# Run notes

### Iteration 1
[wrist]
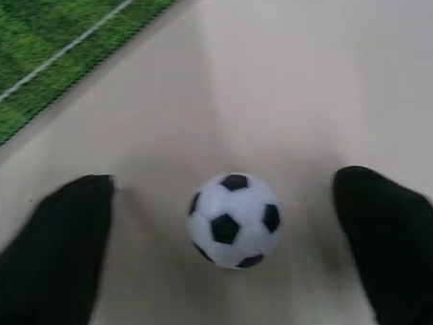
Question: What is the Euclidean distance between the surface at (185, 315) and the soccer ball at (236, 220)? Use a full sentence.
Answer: The distance of the surface at (185, 315) from the soccer ball at (236, 220) is about 3 centimeters.


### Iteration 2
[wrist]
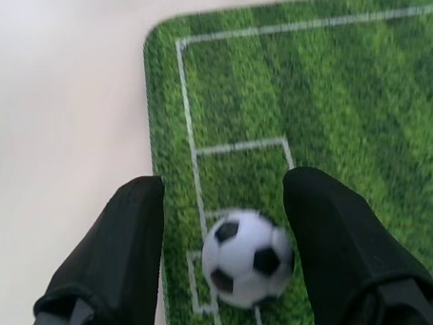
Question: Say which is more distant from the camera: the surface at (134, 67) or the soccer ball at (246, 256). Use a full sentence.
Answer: Measured from the camera, the farther of the surface at (134, 67) and the soccer ball at (246, 256) is the surface at (134, 67).

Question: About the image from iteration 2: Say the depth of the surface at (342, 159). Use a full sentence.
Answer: Seen from the camera, the surface at (342, 159) lies at a depth of 12 centimeters.

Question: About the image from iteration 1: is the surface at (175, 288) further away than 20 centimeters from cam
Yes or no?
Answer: No.

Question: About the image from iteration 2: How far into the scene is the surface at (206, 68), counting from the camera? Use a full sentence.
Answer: The surface at (206, 68) lies at roughly 14 centimeters from the camera.

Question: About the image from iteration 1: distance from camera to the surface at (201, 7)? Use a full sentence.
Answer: In camera coordinates, the surface at (201, 7) has a depth of 14 centimeters.

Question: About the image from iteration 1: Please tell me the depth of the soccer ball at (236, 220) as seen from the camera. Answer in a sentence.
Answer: The distance from the camera to the soccer ball at (236, 220) comes out to 8 centimeters.

